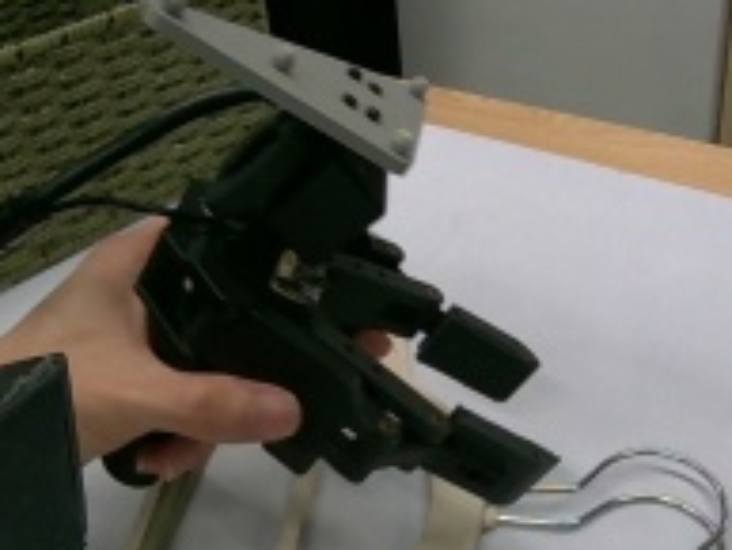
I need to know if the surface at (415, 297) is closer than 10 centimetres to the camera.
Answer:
No
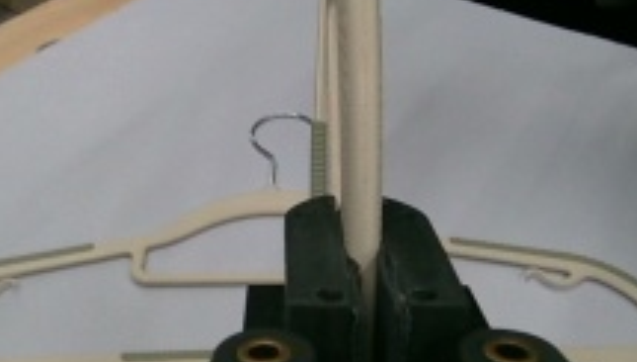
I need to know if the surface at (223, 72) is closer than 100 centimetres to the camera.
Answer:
Yes
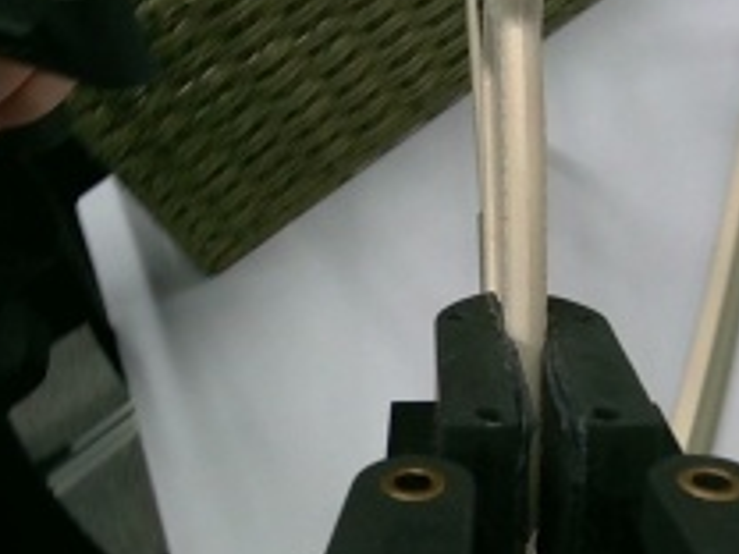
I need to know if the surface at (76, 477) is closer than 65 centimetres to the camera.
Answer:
No
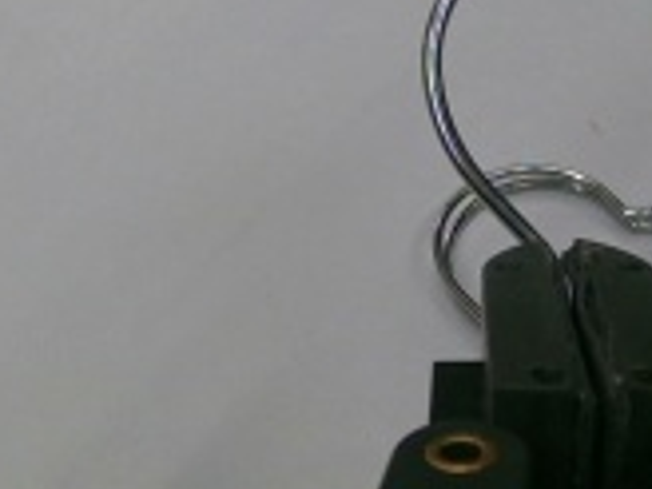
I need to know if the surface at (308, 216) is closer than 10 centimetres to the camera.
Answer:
No
